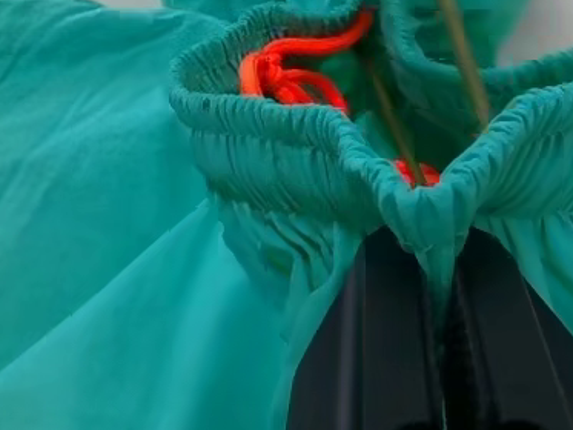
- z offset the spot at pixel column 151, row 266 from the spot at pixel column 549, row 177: 9.1 cm
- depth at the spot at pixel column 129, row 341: 17.9 cm
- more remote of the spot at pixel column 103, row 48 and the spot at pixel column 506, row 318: the spot at pixel column 103, row 48
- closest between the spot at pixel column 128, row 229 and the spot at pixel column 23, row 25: the spot at pixel column 128, row 229
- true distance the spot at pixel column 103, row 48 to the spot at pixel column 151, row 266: 10.0 cm
